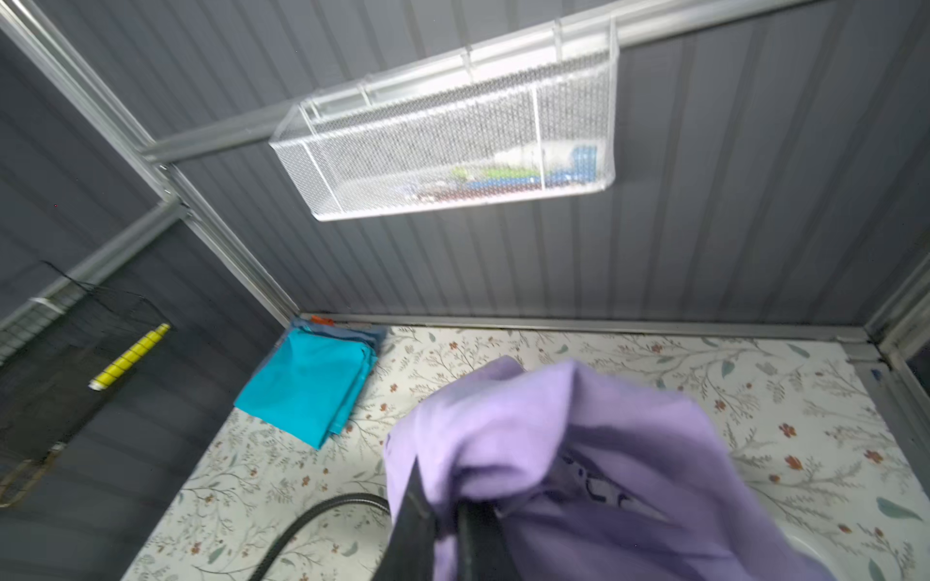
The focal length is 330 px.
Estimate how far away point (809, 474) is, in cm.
39.4
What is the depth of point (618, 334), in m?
0.591
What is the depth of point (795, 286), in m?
0.480
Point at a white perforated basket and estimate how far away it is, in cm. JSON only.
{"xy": [508, 138], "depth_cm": 32.4}
